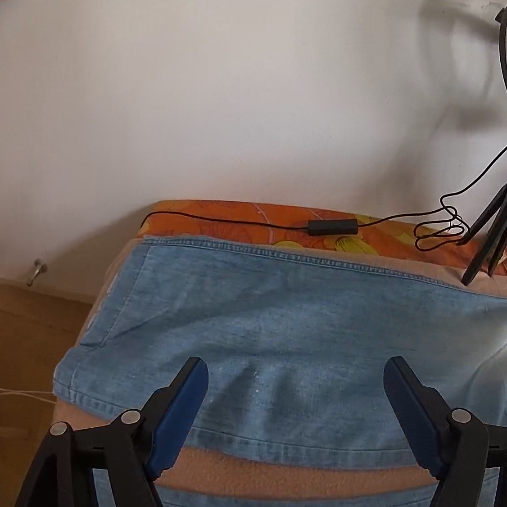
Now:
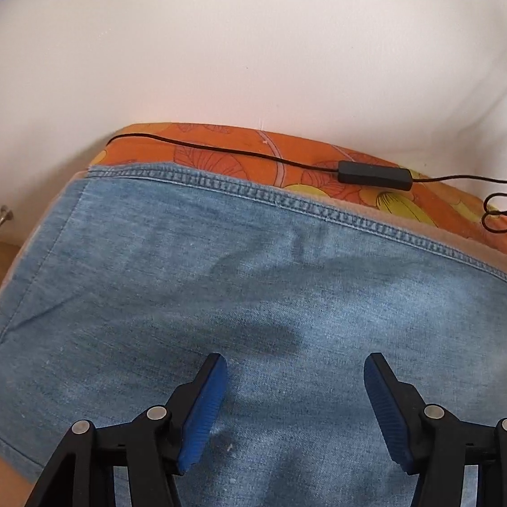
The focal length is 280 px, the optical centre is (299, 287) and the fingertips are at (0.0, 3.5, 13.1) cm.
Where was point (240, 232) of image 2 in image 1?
[250, 274]
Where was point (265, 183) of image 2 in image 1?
[262, 243]
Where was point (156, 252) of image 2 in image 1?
[203, 289]
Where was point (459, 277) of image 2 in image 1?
[390, 285]
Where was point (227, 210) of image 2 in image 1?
[241, 262]
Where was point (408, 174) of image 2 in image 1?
[355, 222]
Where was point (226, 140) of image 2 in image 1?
[233, 213]
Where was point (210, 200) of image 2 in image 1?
[230, 257]
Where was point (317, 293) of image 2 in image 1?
[295, 302]
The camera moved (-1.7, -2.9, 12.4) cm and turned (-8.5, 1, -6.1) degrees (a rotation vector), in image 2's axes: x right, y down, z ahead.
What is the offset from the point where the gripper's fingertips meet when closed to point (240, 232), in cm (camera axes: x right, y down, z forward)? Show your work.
Match in image 1: (250, 274)
Lens distortion: small
With the camera's turn undone = (250, 274) rotated by (8.5, -1, 6.1) degrees = (248, 226)
Shift in x = 248 - 240 = 8 px, too small to triangulate
Estimated depth ≈ 16.1 cm
Right of the camera = (x - centre x) · depth / focal length = (240 - 299) · 16.1 / 280 = -3.4 cm
Down from the camera = (y - centre y) · depth / focal length = (232 - 287) · 16.1 / 280 = -3.2 cm
From the fingertips = (right, down, depth) - fingertips = (-3.4, -3.2, 16.1) - (0.0, 3.5, 13.1) = (-3.4, -6.7, 3.0) cm
Between the fingers? no
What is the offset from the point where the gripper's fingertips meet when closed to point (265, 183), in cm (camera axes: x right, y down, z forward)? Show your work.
Match in image 1: (262, 243)
Lens distortion: too large to triangulate
Estimated depth ≈ 20.3 cm
Right of the camera ≈ -2.6 cm
Down from the camera ≈ -7.9 cm
From the fingertips = (right, down, depth) - fingertips = (-2.6, -7.9, 20.3) - (0.0, 3.5, 13.1) = (-2.6, -11.4, 7.2) cm
Between the fingers? no
